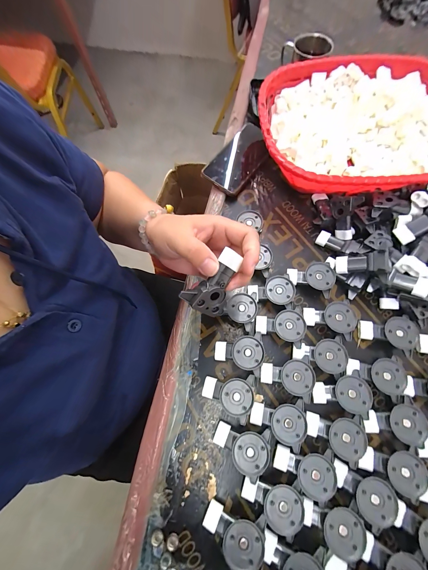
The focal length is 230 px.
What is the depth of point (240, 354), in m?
0.303
